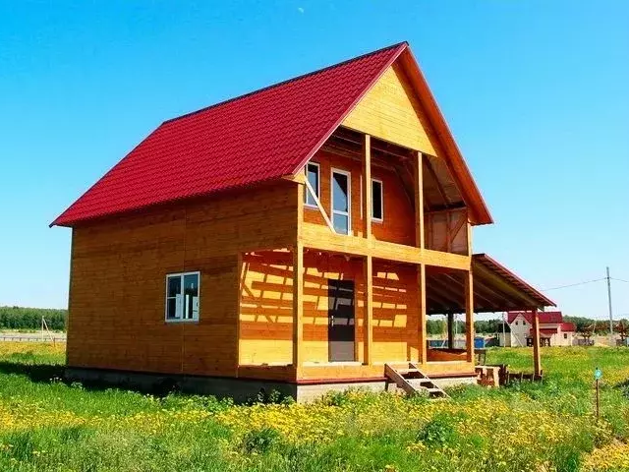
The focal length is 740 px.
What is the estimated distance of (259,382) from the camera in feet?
53.7

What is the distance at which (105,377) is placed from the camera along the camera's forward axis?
20.8 m

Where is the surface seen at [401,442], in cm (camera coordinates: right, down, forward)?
(122, 290, 1047)

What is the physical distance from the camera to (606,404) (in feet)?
54.1

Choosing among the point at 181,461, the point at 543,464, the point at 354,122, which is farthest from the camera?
the point at 354,122

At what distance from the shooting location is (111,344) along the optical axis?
20.8 m

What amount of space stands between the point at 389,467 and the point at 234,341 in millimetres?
8956

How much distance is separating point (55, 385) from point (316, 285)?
23.8 feet

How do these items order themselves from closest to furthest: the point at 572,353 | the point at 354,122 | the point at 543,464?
the point at 543,464, the point at 354,122, the point at 572,353

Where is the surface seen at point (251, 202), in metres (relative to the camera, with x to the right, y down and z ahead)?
(-1.49, -0.79, 17.35)

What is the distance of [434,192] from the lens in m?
23.2

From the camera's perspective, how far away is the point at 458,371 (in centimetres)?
2070

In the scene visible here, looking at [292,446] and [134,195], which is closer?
[292,446]

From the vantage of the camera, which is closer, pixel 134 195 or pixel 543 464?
pixel 543 464

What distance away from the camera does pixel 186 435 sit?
10.4 meters

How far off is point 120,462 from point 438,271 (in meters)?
15.0

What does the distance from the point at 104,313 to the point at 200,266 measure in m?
4.51

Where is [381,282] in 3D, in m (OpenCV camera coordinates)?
(2.01, 1.39, 22.28)

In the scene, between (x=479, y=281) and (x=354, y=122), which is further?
(x=479, y=281)

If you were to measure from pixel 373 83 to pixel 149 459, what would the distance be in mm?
12584

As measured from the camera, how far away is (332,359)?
2032cm

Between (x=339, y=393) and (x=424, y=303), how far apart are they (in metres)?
4.05

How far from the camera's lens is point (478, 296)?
24716 millimetres
